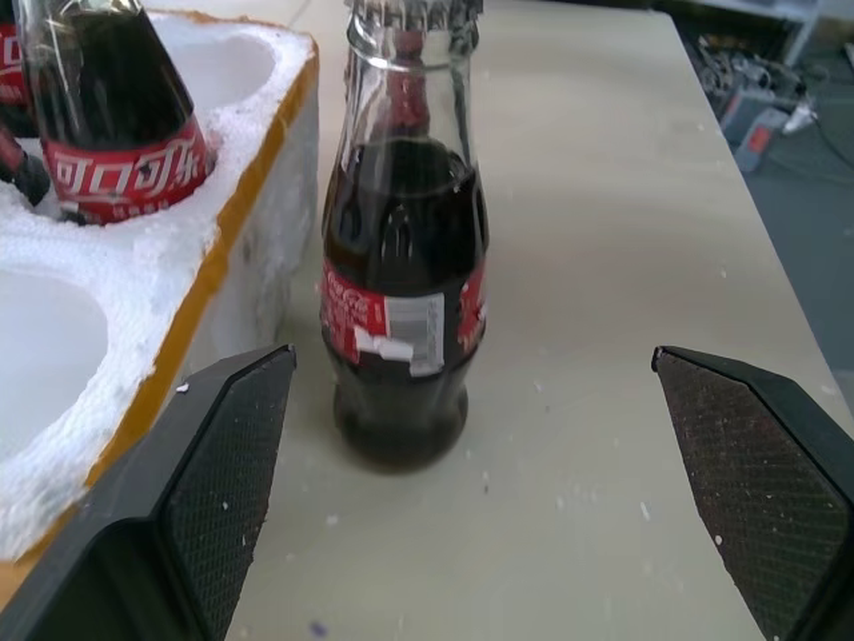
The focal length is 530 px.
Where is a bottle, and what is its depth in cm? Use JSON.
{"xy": [404, 214], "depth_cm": 13.8}
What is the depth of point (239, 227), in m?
0.192
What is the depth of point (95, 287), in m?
0.157
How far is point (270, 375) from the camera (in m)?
0.089
